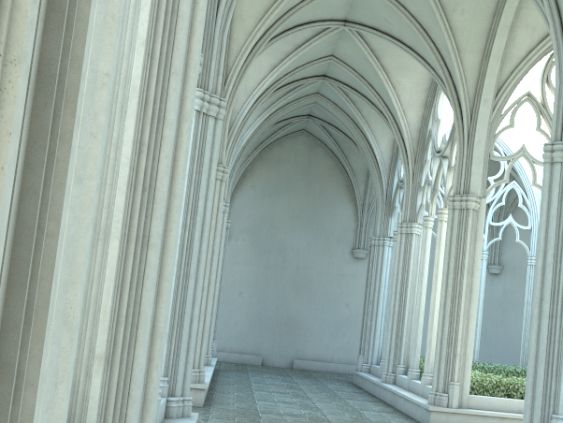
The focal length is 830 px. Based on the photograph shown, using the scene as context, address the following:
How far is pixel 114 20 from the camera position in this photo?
3.52 m

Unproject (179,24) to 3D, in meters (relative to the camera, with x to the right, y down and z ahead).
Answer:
(-0.61, -1.12, 5.11)

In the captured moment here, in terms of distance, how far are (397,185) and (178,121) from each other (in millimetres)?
17146

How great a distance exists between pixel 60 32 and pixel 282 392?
16.6 metres

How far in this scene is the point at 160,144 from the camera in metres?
5.02

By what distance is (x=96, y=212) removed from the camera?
16.2ft

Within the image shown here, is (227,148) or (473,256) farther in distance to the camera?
(227,148)

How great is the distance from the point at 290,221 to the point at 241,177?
213 centimetres

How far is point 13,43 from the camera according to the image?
1.26 metres

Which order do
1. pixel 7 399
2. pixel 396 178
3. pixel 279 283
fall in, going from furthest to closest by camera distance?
pixel 279 283
pixel 396 178
pixel 7 399

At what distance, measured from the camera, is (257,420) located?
12.6 meters

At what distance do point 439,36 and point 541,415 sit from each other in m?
7.45

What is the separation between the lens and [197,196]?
962 centimetres

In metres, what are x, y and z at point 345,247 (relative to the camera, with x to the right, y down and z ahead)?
(2.11, 1.19, 27.17)

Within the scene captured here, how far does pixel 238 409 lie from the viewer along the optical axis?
45.2 feet

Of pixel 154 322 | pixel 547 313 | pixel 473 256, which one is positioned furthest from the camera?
pixel 473 256

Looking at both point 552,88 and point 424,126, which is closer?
point 552,88

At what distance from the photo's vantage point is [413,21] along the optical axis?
14973 millimetres

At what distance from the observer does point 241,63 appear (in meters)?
14.4

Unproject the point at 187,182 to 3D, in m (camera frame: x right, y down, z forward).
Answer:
(-1.05, -0.33, 9.47)

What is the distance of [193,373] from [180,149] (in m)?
9.23

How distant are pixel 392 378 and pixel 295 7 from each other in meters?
8.56

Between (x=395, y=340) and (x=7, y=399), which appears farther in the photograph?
(x=395, y=340)
